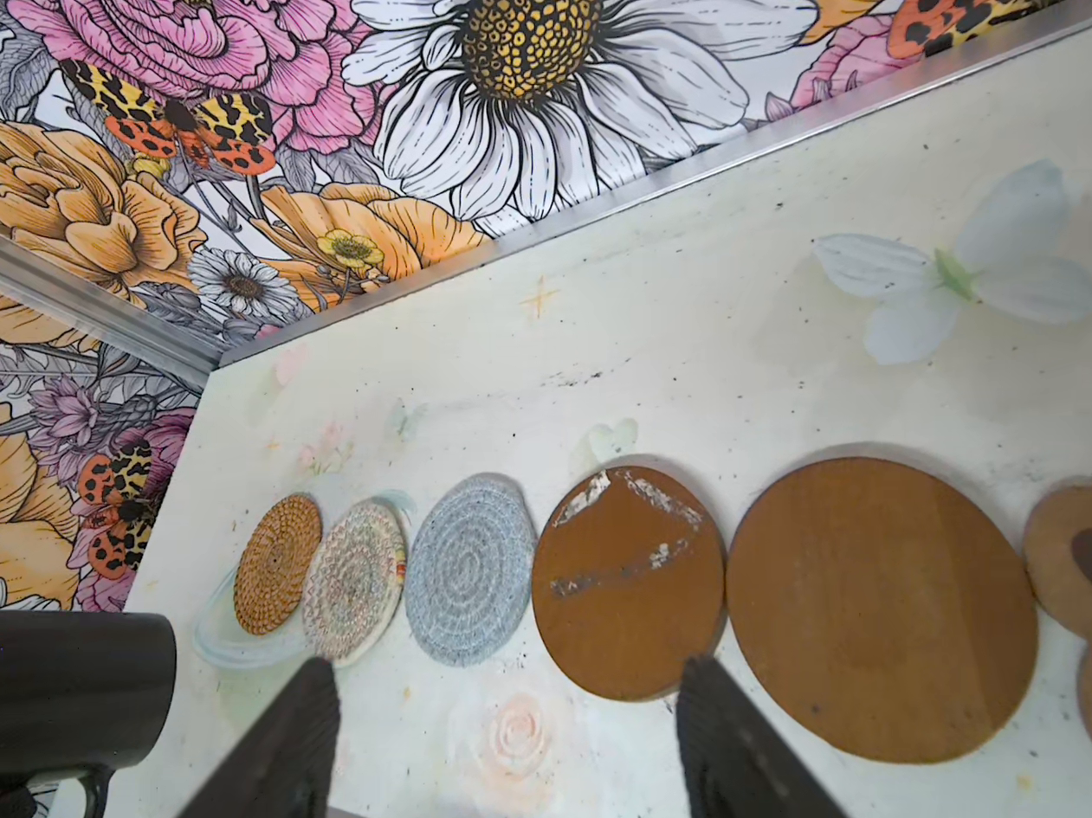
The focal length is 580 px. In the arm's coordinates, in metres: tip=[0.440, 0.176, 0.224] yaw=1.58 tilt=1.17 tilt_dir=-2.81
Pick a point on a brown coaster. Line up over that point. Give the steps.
Brown coaster: pixel (630, 557)
Spot straight below the gripper: (808, 737)
Gap right in the picture ≈ -0.066 m
Gap up in the picture ≈ 0.078 m
Picture right, in the arm's axes = (cos(yaw), sin(yaw)) = (cos(1.58), sin(1.58)) = (-0.009, 1.000)
Picture up, in the arm's axes = (-sin(yaw), cos(yaw)) = (-1.000, -0.009)
Move = gap right · picture right + gap up · picture up = -0.066 · (-0.009, 1.000) + 0.078 · (-1.000, -0.009) = (-0.077, -0.067) m
New position = tip + move = (0.440, 0.176) + (-0.077, -0.067) = (0.363, 0.109) m
Distance to move = √((-0.077)² + (-0.067)²) = 0.102 m
Lined up already (within 0.02 m)? 0.102 ≥ 0.02, so no
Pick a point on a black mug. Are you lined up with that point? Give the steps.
Black mug: pixel (47, 695)
Spot straight below the gripper: (808, 737)
Gap right in the picture ≈ -0.319 m
Gap up in the picture ≈ 0.023 m
Picture right, in the arm's axes = (cos(yaw), sin(yaw)) = (cos(1.58), sin(1.58)) = (-0.009, 1.000)
Picture up, in the arm's axes = (-sin(yaw), cos(yaw)) = (-1.000, -0.009)
Move = gap right · picture right + gap up · picture up = -0.319 · (-0.009, 1.000) + 0.023 · (-1.000, -0.009) = (-0.020, -0.319) m
New position = tip + move = (0.440, 0.176) + (-0.020, -0.319) = (0.420, -0.143) m
Distance to move = √((-0.020)² + (-0.319)²) = 0.320 m
Lined up (within 0.02 m)? 0.320 ≥ 0.02, so no
